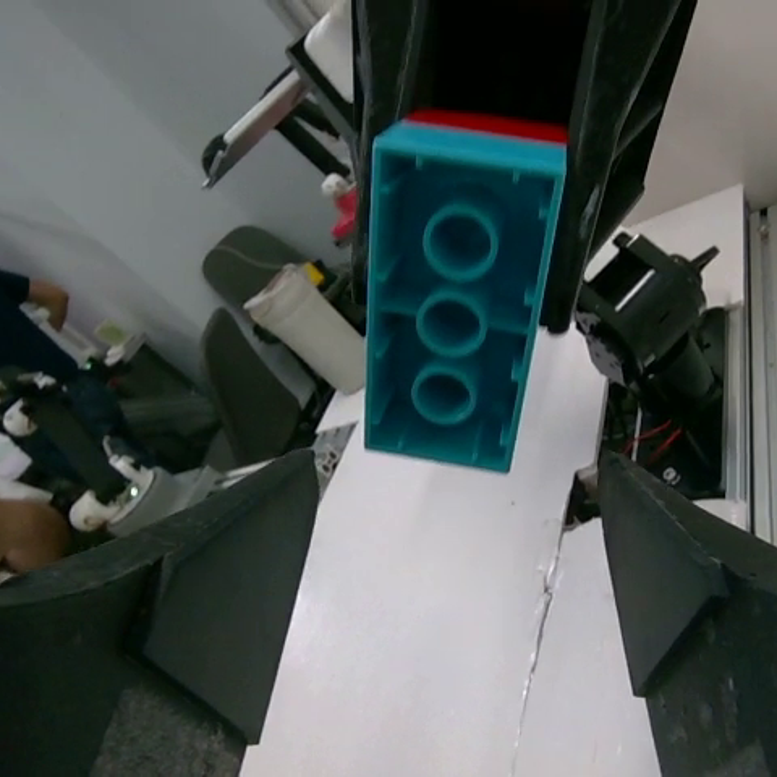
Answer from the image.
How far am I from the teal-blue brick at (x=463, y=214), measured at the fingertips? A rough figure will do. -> ~6cm
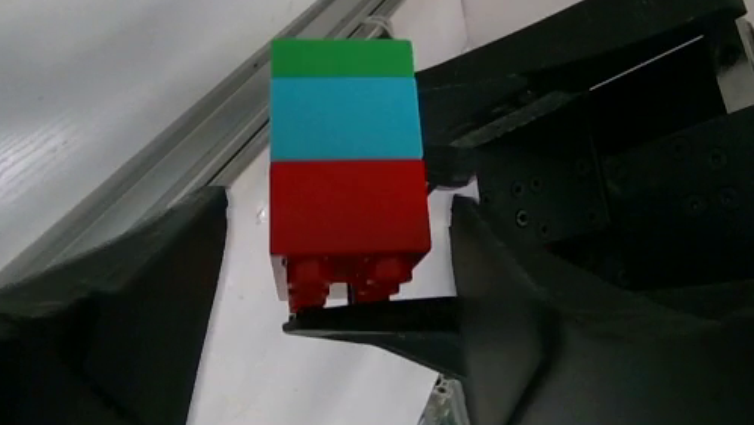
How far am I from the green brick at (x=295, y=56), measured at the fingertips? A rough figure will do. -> ~4cm
